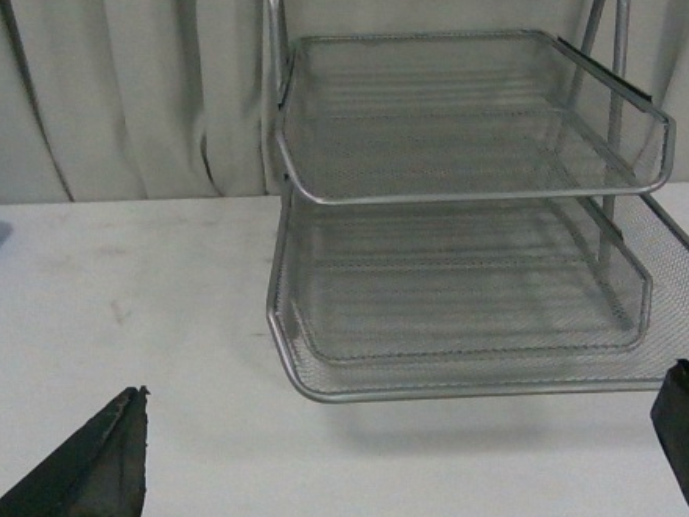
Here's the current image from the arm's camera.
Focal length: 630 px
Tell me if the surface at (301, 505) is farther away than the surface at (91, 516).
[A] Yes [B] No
A
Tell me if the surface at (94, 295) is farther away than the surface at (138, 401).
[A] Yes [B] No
A
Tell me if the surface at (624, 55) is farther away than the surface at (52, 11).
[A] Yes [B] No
B
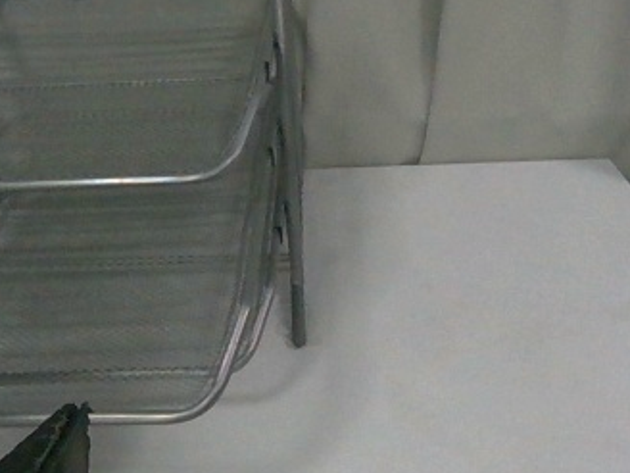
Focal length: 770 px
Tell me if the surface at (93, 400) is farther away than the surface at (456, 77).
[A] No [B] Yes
A
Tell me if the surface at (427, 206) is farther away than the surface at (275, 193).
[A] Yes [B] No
A
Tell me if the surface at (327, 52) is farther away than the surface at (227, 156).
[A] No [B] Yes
B
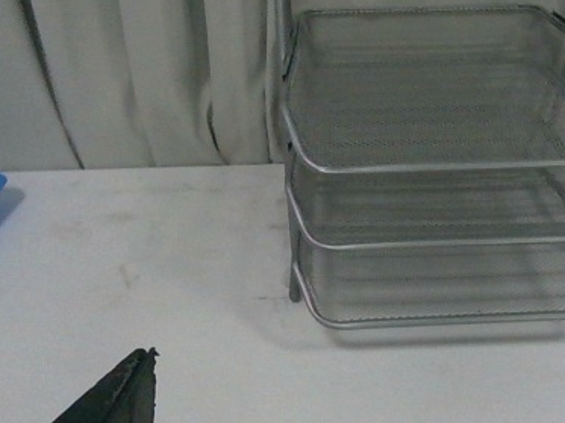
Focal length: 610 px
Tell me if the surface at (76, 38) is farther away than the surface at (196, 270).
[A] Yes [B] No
A
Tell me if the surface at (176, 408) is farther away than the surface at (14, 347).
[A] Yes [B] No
B
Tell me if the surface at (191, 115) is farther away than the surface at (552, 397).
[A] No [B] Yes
B
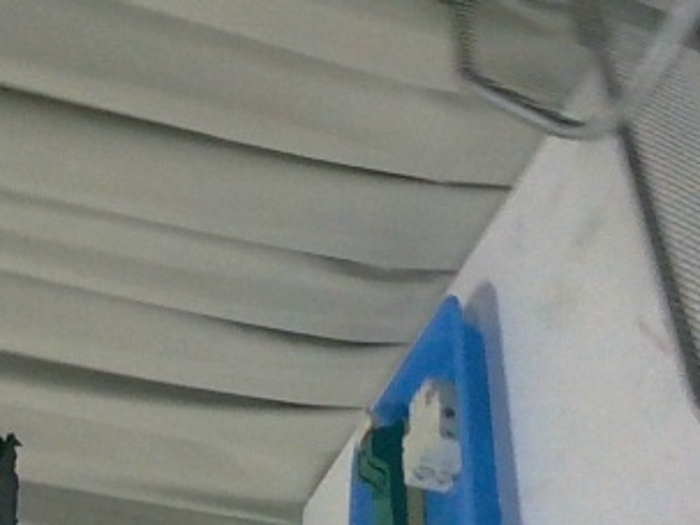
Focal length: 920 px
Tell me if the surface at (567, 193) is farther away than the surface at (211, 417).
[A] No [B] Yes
A
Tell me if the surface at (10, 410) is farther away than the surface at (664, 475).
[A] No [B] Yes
B
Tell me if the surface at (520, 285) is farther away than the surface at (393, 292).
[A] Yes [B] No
B
